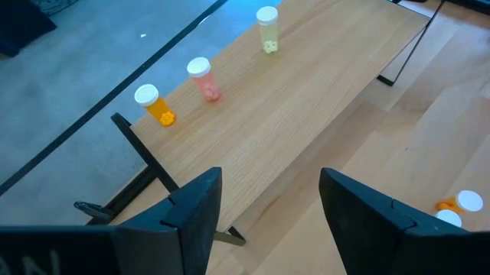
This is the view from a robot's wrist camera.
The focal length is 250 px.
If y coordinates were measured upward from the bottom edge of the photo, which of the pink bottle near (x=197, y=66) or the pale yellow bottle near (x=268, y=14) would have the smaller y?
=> the pink bottle
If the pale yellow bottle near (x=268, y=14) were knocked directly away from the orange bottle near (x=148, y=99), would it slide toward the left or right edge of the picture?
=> right
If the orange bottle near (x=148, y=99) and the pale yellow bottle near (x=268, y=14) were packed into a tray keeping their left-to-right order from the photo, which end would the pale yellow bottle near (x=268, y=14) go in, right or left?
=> right
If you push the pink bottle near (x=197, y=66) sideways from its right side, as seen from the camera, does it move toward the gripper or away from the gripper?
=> away from the gripper
